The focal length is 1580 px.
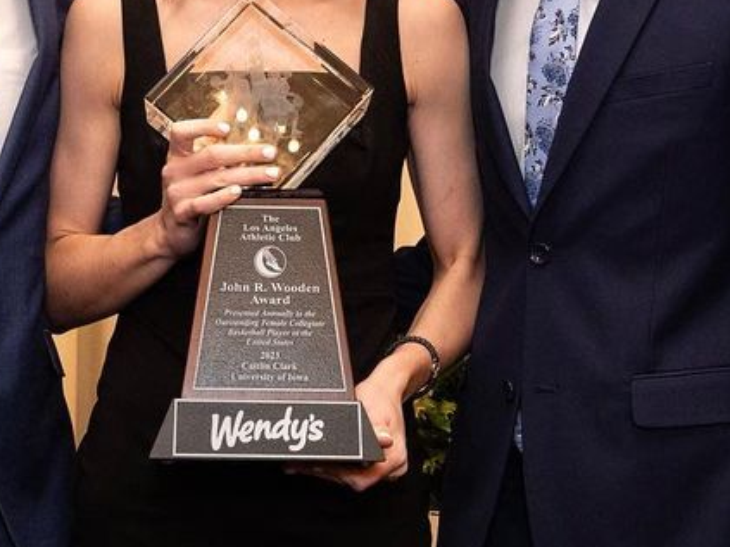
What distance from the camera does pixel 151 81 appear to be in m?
2.22

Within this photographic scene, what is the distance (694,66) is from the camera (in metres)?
2.03

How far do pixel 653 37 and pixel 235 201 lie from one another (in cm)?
58

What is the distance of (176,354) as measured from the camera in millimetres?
2199

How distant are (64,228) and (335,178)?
0.40m

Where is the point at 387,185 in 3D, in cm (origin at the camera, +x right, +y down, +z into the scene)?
(3, -13, 226)

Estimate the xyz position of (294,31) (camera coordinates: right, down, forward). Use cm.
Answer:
(-9, -32, 209)

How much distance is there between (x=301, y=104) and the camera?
210 centimetres

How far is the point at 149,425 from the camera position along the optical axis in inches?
85.0

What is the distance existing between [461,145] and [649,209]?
36 cm

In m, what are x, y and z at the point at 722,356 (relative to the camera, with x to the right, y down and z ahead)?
(0.45, 0.10, 2.07)

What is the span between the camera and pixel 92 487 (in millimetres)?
2169

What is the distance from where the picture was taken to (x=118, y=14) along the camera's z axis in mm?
2253

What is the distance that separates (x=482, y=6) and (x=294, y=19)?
28cm

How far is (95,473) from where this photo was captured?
217cm

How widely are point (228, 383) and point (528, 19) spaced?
695 mm

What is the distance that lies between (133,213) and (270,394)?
44 cm

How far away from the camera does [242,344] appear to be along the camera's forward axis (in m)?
2.02
